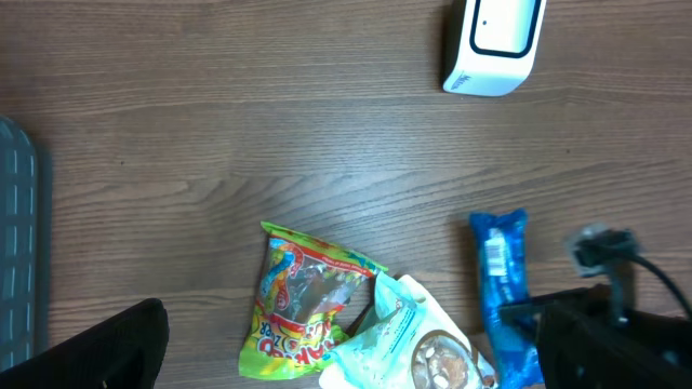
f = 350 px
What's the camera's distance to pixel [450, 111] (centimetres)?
I'd estimate 44 cm.
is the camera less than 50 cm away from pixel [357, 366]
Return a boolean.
True
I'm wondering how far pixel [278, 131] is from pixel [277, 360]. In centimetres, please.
Estimated: 25 cm.
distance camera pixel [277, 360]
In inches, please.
It's about 15 in away.
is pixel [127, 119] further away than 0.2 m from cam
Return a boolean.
True
